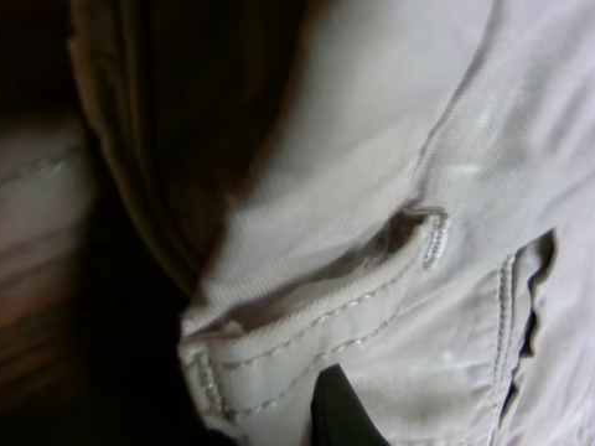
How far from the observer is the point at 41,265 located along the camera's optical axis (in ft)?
0.20

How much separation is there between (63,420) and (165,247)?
0.124ft

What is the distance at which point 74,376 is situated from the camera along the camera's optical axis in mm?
71

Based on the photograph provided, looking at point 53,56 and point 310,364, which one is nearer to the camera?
point 53,56

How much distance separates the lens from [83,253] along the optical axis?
0.07 meters

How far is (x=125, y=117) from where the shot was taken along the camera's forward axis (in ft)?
0.20

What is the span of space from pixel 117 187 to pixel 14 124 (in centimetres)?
1.6

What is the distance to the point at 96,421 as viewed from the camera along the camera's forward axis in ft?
0.25

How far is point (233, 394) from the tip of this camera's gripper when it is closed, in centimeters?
2.9

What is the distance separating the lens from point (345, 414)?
6.4 cm

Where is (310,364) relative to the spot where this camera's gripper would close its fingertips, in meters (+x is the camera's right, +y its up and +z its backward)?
(0.005, 0.006, 0.017)

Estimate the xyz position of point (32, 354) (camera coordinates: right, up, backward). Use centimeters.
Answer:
(-4.4, -2.2, -6.6)

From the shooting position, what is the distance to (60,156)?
0.06 meters

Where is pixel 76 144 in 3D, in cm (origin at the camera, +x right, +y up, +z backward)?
(-3.3, 1.2, -6.0)

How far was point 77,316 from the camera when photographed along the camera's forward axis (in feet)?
0.22

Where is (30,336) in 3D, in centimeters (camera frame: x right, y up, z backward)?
(-4.4, -1.9, -6.5)

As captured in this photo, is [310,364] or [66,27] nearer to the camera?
[66,27]

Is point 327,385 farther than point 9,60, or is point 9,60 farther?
point 327,385

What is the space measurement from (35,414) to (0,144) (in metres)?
0.05

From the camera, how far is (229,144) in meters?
0.07
